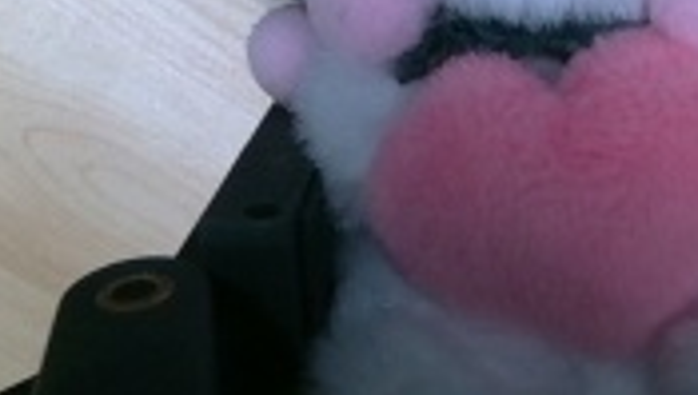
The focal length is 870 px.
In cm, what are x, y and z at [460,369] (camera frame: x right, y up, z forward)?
(0.9, -1.4, 7.3)

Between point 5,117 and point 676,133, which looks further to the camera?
point 5,117

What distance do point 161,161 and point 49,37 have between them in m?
0.052

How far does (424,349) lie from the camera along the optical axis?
7.4cm

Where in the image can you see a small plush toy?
[544,33]

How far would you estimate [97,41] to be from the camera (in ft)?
0.927

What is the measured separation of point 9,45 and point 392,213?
24.9cm

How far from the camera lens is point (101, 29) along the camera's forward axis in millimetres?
281

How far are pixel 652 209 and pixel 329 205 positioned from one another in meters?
0.032

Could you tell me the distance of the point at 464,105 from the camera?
0.066 m

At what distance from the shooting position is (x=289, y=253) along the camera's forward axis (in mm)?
76

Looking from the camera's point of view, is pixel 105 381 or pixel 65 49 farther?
pixel 65 49

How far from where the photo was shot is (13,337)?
0.322 m

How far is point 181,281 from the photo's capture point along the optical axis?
0.245ft

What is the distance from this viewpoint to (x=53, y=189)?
0.989 feet

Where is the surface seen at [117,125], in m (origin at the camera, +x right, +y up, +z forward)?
(-0.072, 0.024, 0.290)
